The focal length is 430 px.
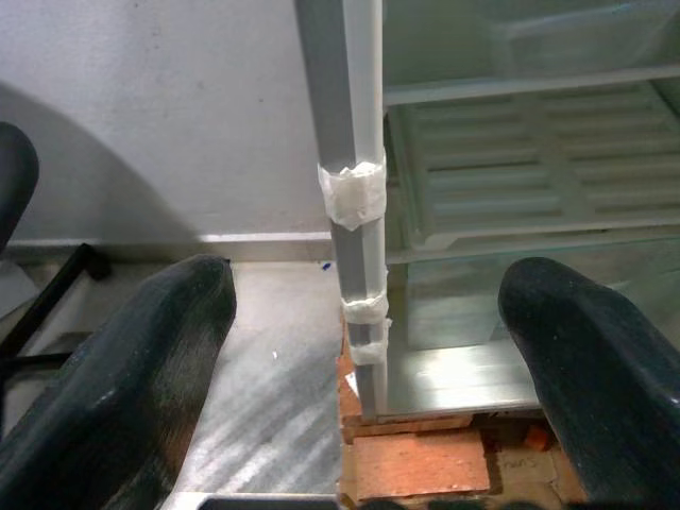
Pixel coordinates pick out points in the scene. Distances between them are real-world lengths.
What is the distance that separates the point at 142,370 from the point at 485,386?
581 millimetres

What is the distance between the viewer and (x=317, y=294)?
3.147 ft

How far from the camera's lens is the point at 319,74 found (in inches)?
7.04

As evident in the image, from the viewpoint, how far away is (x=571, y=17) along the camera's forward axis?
247 mm

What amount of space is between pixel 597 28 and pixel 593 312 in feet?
0.822

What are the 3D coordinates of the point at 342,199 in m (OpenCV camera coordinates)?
(0.000, -0.029, 0.231)

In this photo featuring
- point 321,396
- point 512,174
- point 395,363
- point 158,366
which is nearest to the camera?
point 158,366

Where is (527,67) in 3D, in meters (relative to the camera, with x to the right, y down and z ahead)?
(0.118, -0.120, 0.277)

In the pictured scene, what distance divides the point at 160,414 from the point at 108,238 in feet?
3.430

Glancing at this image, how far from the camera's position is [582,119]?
0.483m

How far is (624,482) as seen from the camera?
64mm

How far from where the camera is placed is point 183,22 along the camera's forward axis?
612 mm

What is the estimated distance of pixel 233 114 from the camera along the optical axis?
725mm

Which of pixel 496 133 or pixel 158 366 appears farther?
pixel 496 133

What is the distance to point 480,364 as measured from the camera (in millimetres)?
591

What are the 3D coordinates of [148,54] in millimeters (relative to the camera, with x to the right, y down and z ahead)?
(-294, -301, 651)

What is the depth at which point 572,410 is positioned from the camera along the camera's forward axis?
0.076m

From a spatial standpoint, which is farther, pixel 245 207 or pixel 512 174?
pixel 245 207

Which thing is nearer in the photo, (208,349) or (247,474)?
(208,349)

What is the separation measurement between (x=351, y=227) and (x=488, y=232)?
0.204 meters

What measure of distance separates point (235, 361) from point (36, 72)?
60.6cm

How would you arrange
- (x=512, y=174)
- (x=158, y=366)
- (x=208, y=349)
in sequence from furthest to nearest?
(x=512, y=174)
(x=208, y=349)
(x=158, y=366)

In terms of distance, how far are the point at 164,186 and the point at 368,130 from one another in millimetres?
746
